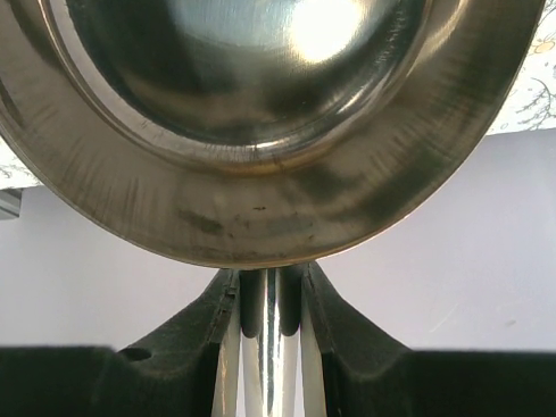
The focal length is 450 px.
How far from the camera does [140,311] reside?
402mm

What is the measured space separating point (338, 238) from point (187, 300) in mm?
310

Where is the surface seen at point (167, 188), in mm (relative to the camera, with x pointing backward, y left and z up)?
(-118, 29, 5)

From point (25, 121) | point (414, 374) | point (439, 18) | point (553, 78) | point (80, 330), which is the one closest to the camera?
point (414, 374)

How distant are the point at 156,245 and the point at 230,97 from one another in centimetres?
4.6

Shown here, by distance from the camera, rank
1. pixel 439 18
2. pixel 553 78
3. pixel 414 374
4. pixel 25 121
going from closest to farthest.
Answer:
pixel 414 374, pixel 25 121, pixel 439 18, pixel 553 78

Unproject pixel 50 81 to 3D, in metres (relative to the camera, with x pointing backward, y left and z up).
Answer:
(-0.107, 0.055, 0.031)

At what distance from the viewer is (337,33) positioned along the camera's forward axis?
0.122 metres

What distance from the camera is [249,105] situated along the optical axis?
12.6 cm

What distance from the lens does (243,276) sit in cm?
11.7

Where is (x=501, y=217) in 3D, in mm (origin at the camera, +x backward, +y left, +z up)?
(-400, -201, -8)

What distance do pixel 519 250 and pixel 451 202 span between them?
0.071m

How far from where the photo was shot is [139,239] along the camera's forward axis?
0.107m

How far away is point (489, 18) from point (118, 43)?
96 millimetres

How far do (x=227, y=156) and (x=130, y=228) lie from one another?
35 mm

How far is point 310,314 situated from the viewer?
3.73 inches

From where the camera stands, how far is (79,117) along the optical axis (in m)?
0.111

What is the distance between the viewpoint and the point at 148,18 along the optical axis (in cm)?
11.4

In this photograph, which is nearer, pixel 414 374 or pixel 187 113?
pixel 414 374

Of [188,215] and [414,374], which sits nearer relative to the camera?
[414,374]

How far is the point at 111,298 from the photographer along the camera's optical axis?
0.408 m

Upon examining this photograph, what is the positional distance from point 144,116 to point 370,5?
68 millimetres

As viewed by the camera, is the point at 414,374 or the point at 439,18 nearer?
the point at 414,374
